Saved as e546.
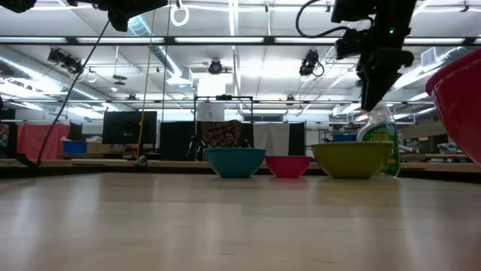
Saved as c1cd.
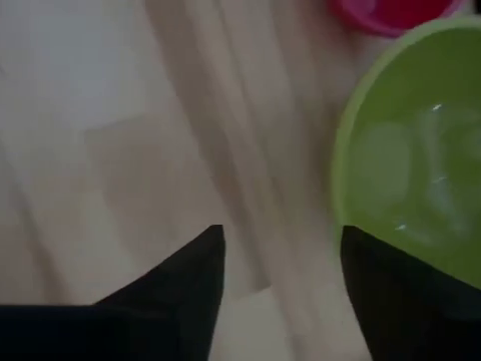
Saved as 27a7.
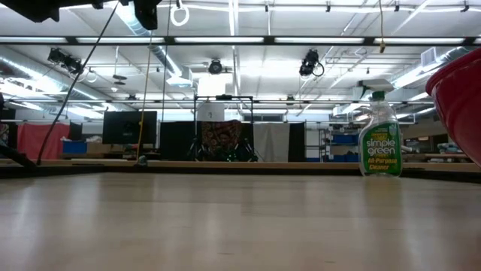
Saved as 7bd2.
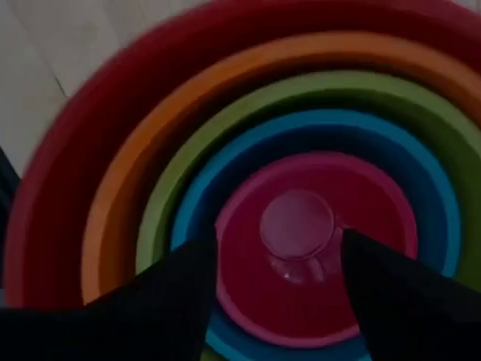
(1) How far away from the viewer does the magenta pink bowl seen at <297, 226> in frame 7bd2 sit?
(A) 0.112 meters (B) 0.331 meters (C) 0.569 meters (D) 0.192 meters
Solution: D
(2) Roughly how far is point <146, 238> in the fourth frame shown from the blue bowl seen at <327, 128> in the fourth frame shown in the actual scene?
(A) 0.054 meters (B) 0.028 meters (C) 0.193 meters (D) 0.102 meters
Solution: D
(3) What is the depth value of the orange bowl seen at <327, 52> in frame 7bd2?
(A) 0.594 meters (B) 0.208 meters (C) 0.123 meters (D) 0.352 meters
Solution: C
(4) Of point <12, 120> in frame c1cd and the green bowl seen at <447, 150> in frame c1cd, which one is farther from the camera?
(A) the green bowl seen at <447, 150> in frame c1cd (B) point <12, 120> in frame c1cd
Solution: A
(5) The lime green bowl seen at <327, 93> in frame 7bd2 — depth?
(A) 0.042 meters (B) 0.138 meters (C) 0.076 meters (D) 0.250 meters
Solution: B
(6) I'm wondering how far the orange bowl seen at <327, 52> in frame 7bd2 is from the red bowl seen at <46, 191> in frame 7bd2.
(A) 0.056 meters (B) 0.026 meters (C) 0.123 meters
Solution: C
